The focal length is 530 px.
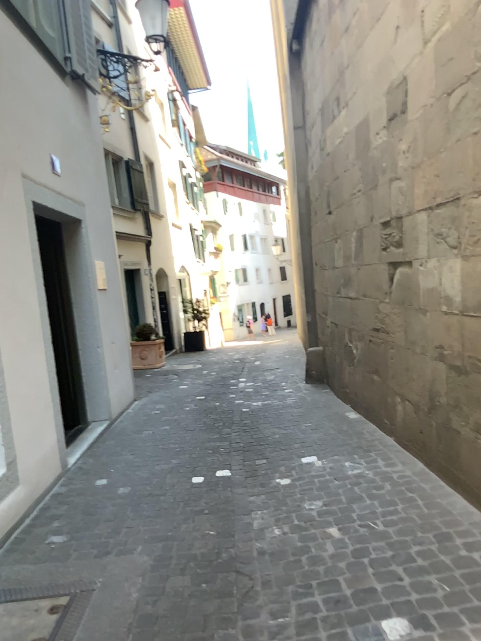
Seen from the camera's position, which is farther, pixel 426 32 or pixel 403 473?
pixel 403 473

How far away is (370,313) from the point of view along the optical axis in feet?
14.3

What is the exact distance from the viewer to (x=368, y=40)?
398cm

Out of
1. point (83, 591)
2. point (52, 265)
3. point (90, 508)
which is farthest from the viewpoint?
point (52, 265)

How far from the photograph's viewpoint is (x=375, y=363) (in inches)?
170

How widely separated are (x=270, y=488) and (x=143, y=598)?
1.30m

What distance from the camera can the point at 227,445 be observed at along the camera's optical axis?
14.8 ft

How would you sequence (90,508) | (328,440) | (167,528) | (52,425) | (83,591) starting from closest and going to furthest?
1. (83,591)
2. (167,528)
3. (90,508)
4. (52,425)
5. (328,440)

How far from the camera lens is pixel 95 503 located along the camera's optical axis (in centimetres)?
344

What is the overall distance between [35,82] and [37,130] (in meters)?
0.39

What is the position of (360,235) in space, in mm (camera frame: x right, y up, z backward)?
(997, 696, -4461)

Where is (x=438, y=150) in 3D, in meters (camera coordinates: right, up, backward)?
(1.09, 0.93, -2.94)

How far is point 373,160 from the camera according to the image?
4.03 m

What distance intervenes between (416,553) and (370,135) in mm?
2951

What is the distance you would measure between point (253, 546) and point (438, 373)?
1442mm

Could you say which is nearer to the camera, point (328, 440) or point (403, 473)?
point (403, 473)

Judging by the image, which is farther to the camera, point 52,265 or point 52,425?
point 52,265

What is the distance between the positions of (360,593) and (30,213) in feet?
10.6

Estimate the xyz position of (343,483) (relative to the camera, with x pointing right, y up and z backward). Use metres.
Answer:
(0.64, -1.04, -3.36)

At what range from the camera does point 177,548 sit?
275cm

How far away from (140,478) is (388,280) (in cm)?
230

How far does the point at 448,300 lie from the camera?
2.90 meters

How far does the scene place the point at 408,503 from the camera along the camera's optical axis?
9.66ft
